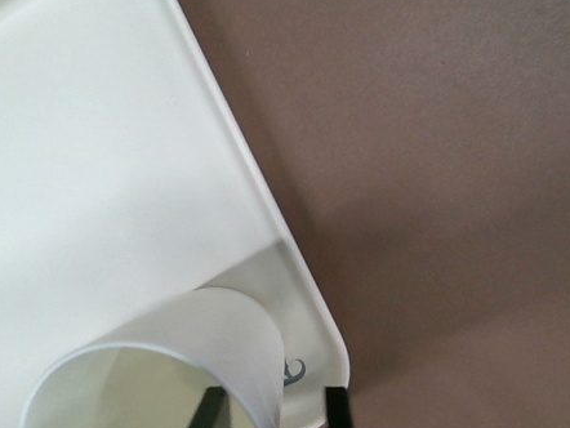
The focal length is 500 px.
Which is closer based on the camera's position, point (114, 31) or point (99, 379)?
point (99, 379)

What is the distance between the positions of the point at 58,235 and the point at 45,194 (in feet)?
0.06

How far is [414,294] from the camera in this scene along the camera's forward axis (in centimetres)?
20.7

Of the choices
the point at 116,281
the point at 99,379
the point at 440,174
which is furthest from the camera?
the point at 116,281

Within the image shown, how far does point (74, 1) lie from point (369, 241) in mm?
153

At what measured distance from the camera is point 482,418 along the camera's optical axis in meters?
0.21

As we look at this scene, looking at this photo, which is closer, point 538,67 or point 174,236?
point 538,67

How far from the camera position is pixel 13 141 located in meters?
0.22

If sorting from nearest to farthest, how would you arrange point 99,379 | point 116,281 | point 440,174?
point 99,379, point 440,174, point 116,281

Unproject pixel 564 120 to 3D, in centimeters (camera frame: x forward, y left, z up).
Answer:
(18.8, -10.8, 3.6)

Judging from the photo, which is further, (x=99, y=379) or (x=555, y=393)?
(x=555, y=393)

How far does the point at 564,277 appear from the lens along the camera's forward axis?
7.75 inches

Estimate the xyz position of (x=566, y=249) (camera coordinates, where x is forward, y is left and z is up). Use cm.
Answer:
(19.5, -11.4, -1.4)

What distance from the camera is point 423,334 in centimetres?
20.9

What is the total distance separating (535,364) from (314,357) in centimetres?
9.4

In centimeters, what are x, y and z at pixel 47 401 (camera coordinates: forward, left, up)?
(14.9, 7.1, -5.6)

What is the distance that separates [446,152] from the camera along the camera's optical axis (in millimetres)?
196

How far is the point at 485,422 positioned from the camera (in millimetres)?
212

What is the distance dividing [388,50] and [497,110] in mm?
48

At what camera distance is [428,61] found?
0.629 feet

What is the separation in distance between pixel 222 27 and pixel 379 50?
63 millimetres

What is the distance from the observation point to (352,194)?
20.4 centimetres

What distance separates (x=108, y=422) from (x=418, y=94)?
167 mm
